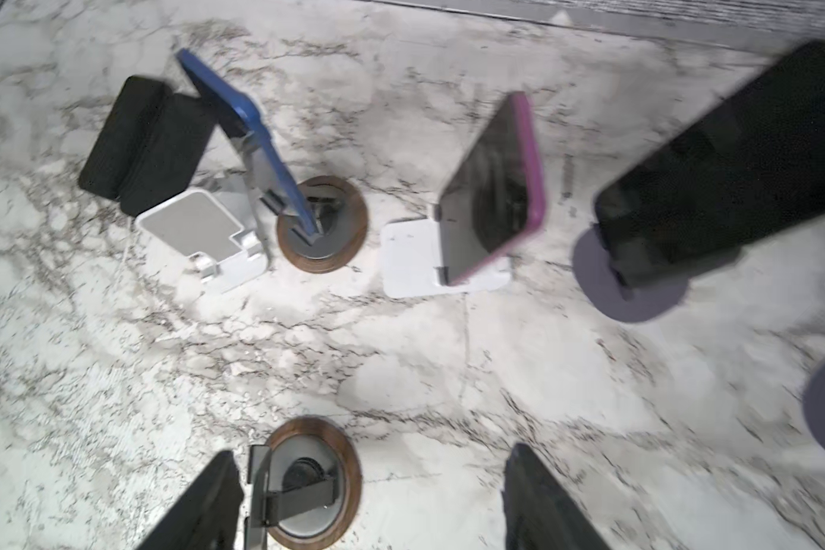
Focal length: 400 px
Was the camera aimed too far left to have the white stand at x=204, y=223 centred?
No
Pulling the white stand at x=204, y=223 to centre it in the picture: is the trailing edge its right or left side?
Left
